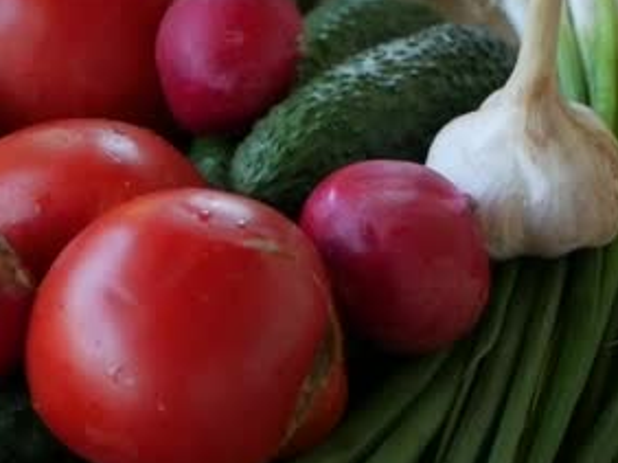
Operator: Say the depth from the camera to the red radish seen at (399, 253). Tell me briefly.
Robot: About 60.3 cm from the camera.
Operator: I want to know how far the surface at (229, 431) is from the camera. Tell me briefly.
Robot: The surface at (229, 431) sits about 57.1 cm away.
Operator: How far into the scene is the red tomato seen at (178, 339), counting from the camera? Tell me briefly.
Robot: Roughly 56.9 cm.
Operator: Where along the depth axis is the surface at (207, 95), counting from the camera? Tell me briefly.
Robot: That's 68.8 cm.
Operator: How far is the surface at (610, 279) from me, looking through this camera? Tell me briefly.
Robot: The camera is 64.0 cm from the surface at (610, 279).
